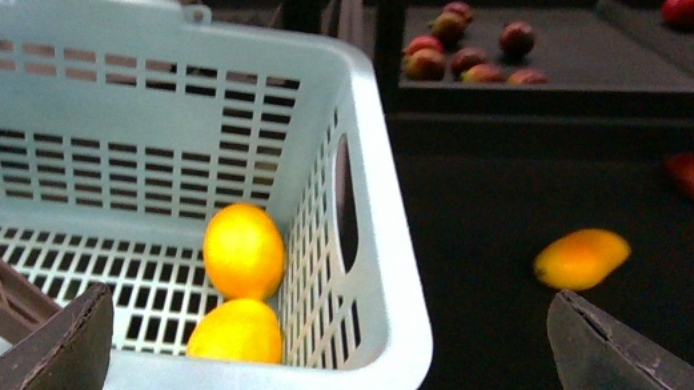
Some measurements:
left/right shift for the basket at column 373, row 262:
Right 3.1 cm.
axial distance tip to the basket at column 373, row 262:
11.6 cm.
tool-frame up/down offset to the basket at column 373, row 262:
Down 8.1 cm.
